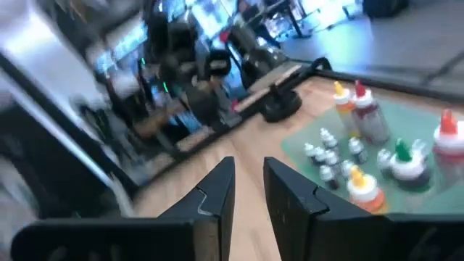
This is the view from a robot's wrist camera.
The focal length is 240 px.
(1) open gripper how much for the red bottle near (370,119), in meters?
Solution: roughly 0.044m
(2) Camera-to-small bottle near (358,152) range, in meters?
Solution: roughly 0.385m
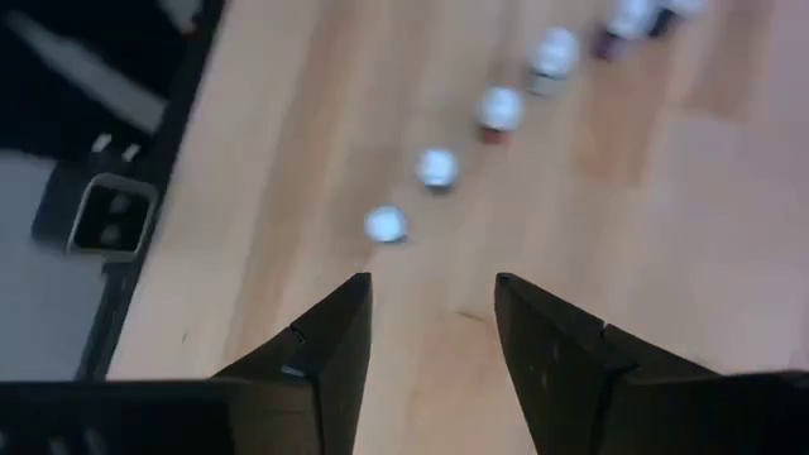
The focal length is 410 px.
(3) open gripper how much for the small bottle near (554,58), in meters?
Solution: roughly 0.021m
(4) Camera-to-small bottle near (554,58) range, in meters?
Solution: roughly 0.199m
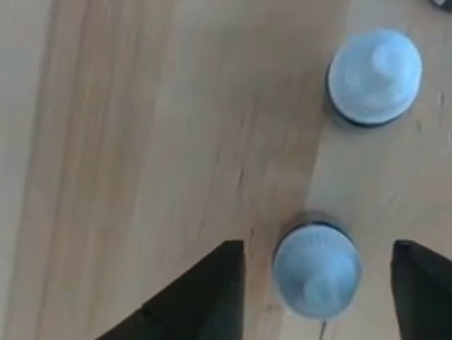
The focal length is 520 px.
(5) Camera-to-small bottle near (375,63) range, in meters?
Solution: roughly 0.091m
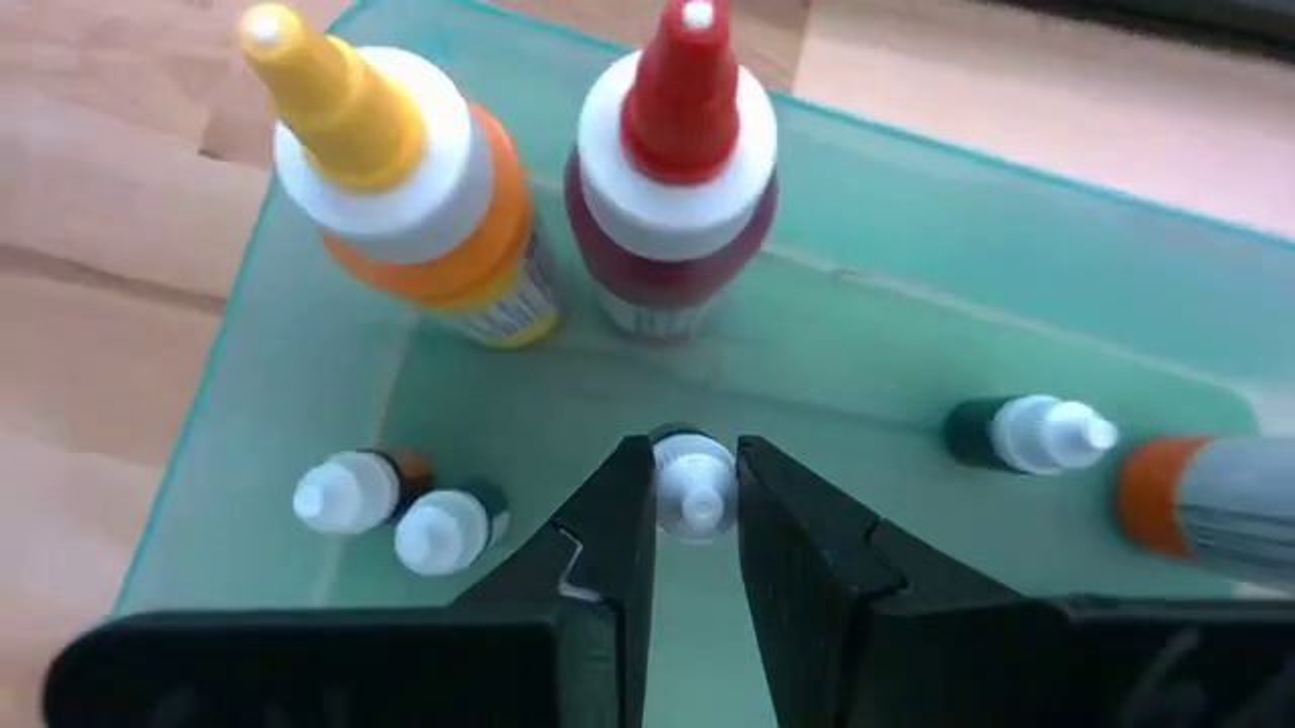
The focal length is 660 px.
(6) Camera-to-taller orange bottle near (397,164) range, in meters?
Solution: roughly 0.084m
